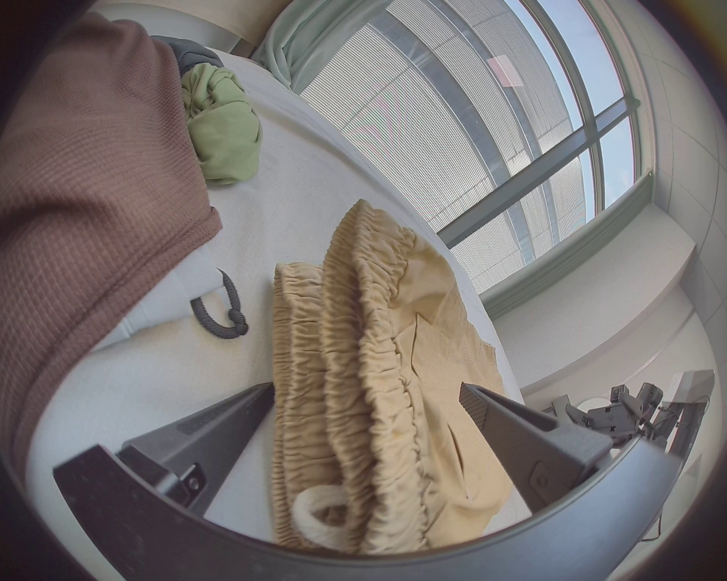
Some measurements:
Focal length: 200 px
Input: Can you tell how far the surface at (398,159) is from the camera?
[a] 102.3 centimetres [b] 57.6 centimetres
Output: a
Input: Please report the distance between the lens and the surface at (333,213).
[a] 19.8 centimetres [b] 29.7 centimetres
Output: a
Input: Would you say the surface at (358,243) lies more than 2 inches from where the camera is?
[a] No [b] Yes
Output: b
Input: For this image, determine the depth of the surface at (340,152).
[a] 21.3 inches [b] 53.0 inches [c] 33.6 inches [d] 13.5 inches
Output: d
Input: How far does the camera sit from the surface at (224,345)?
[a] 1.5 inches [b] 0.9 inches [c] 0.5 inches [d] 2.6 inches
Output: d
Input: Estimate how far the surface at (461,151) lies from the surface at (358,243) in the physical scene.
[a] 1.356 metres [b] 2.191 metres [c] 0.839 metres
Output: a
